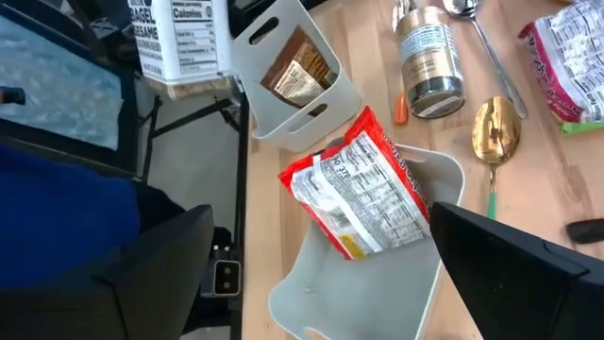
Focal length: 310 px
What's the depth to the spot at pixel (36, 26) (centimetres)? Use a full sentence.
The camera depth at the spot at pixel (36, 26) is 206.6 centimeters.
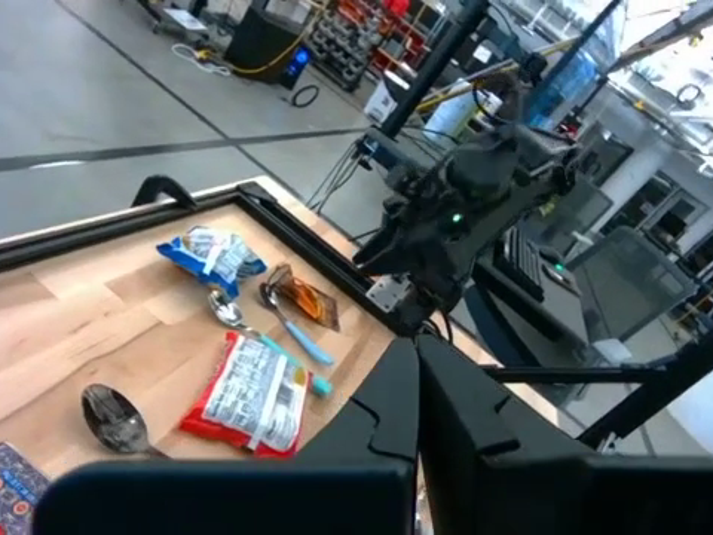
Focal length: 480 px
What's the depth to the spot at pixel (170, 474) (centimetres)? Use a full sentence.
The camera depth at the spot at pixel (170, 474) is 3.5 centimeters.
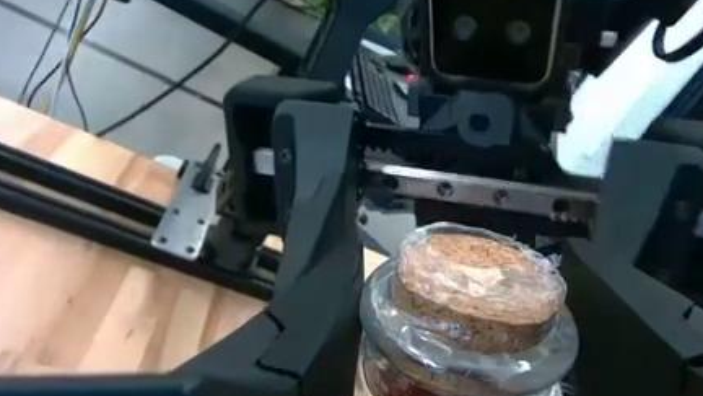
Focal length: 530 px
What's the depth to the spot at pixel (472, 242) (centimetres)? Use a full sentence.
The camera depth at the spot at pixel (472, 242) is 9.9 centimeters.
